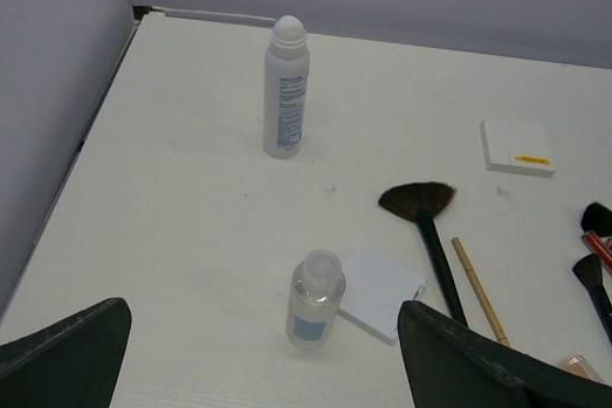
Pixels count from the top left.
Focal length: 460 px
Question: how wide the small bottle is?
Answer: The small bottle: about 3.8 cm.

